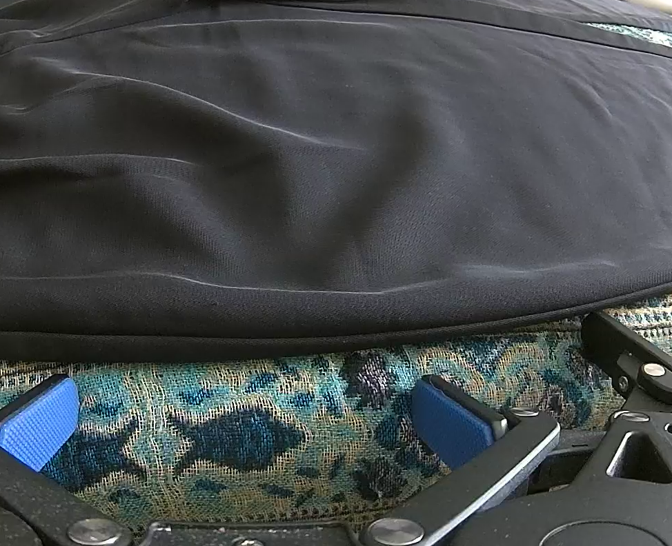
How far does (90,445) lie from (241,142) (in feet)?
0.401

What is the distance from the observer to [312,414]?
0.147 metres

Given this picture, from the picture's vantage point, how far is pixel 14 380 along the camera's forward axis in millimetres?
134

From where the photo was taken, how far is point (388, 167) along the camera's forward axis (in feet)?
0.642

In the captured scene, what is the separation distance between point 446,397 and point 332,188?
0.090m

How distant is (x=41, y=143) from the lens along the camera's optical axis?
0.574 feet

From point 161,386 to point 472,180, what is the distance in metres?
0.140

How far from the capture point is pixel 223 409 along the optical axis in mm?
144

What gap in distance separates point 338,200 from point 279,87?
0.243ft

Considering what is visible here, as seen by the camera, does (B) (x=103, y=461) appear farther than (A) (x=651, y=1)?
No

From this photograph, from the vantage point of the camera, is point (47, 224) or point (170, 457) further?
point (47, 224)

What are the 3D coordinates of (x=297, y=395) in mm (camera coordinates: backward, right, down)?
(-149, -11, 36)

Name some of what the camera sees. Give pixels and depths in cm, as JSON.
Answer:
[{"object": "teal patterned cover", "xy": [238, 438], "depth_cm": 14.1}]

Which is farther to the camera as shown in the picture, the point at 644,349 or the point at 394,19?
the point at 394,19

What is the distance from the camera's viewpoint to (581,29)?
1.058 feet

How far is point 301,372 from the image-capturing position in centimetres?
15.2

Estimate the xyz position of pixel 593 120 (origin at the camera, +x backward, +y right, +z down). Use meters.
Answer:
(-0.245, 0.143, -0.080)

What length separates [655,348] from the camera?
0.133 meters
